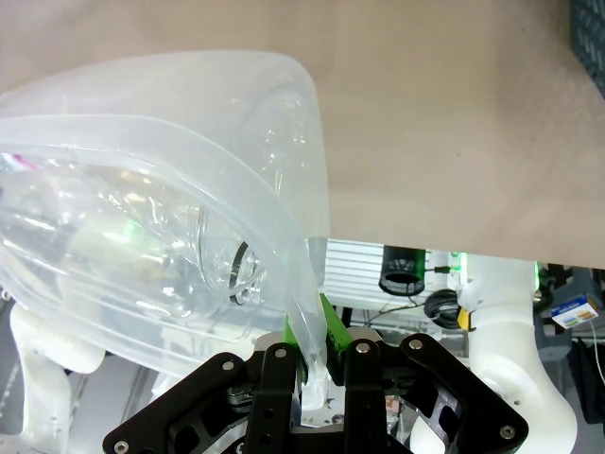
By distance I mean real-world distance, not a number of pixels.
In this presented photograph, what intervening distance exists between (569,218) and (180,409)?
389 millimetres

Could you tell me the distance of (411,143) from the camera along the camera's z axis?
282mm

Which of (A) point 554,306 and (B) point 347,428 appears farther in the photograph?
(A) point 554,306

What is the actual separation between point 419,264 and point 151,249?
44.2 cm

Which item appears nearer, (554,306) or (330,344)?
(330,344)

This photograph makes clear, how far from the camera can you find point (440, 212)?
1.115ft

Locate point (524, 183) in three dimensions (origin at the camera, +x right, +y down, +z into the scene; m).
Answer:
(0.211, -0.048, 0.279)

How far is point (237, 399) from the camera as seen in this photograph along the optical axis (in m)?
0.107

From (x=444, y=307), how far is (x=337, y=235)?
1.596 feet

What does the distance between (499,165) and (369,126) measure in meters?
0.126

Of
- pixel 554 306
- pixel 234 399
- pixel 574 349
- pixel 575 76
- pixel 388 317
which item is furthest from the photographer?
pixel 574 349

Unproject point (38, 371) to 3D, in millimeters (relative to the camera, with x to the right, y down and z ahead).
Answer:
(-541, 281, 512)

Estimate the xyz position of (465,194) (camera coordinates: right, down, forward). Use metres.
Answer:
(0.159, -0.039, 0.311)

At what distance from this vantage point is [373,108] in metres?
0.264

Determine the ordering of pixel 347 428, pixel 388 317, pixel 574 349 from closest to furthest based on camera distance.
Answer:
pixel 347 428 → pixel 388 317 → pixel 574 349

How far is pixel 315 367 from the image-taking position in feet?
0.415

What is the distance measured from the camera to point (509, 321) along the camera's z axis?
1.371ft

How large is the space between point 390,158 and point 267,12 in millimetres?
165

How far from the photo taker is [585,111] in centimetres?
20.0

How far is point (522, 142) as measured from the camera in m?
0.247

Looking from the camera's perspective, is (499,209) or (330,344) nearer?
(330,344)

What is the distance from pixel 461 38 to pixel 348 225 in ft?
0.794

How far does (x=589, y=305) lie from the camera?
3.664 ft
